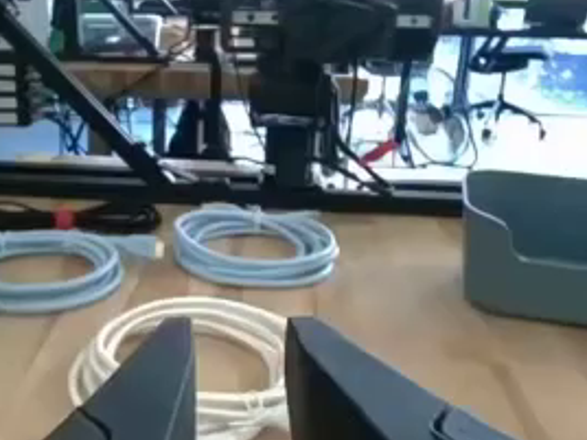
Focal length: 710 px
From where this photo was taken, how far away is the surface at (318, 12)? In m, please.
Answer:
0.564 m
i need the depth for the surface at (318, 307)
In m, please.
Answer:
0.548 m
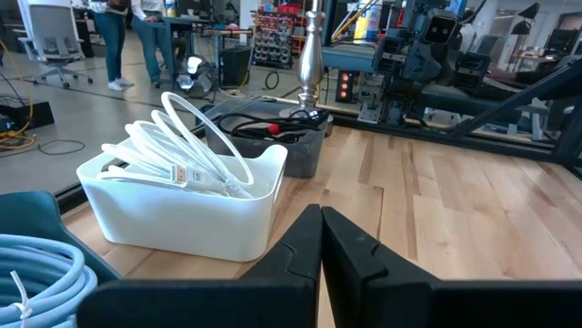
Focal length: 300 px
From where this photo was taken, how far away is the surface at (496, 202)? In m, please.
Answer:
0.366 m
i need the depth for the surface at (272, 27)
In m, please.
Answer:
3.634 m
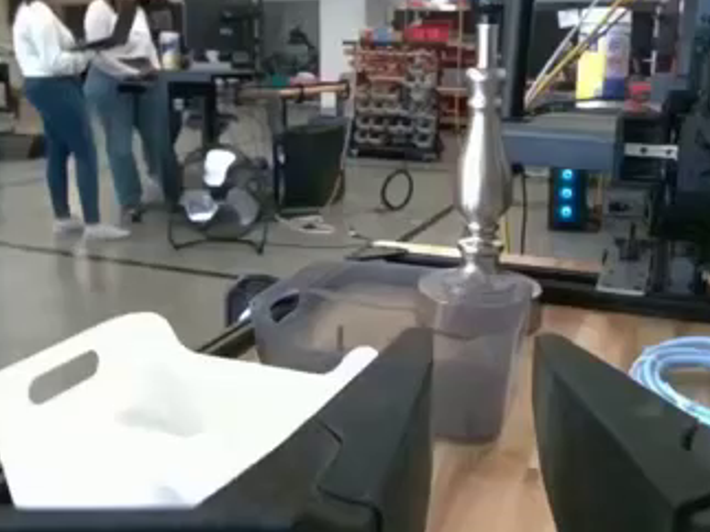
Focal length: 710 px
From where this photo was taken, how far away is the surface at (170, 137)? In m, please.
Answer:
3.906 m
i need the depth for the surface at (238, 227)
In m, please.
Answer:
3.789 m
